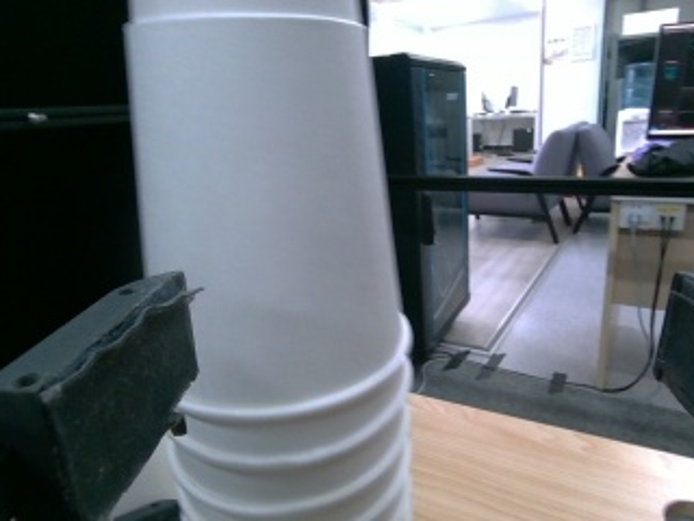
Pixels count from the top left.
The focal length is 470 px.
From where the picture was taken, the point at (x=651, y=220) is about 1.33 m away.
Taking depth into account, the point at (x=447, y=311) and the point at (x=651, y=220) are 0.89 m apart.
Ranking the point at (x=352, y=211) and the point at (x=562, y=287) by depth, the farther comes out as the point at (x=562, y=287).
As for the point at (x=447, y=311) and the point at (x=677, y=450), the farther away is the point at (x=447, y=311).
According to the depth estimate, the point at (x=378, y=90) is 1.49 m from the camera.
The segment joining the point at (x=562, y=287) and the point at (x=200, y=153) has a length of 2.63 m.
